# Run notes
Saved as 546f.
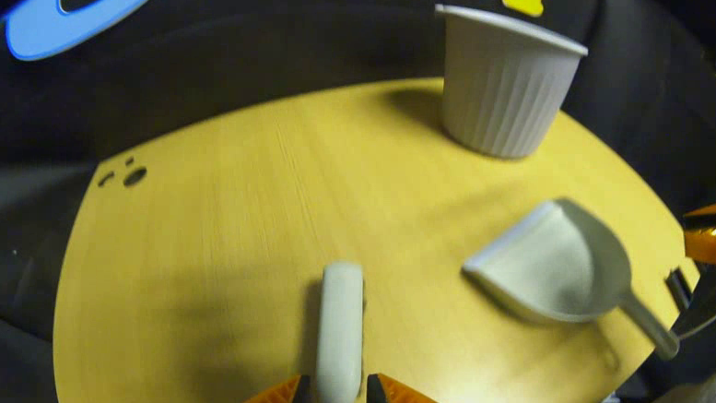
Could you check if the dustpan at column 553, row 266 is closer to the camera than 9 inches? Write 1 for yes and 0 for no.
0
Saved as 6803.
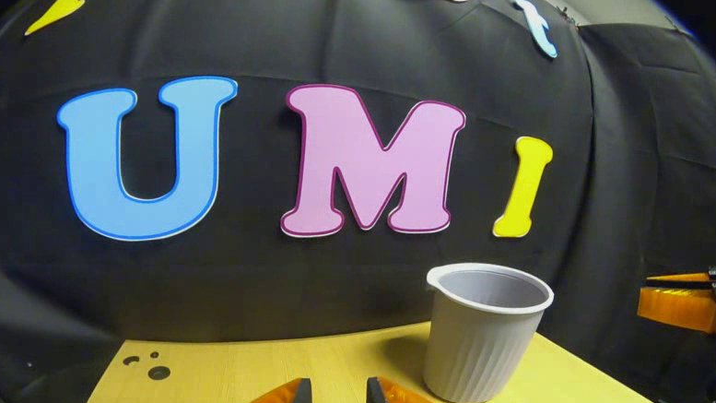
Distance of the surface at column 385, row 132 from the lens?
16.6 inches
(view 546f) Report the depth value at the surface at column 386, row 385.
4.4 inches
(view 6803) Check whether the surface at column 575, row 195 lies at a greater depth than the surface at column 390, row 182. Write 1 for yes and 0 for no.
1
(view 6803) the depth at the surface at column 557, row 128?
21.8 inches
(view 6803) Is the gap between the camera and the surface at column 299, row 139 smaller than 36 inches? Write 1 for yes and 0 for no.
1
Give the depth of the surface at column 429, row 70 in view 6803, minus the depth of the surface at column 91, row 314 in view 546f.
7.7 inches
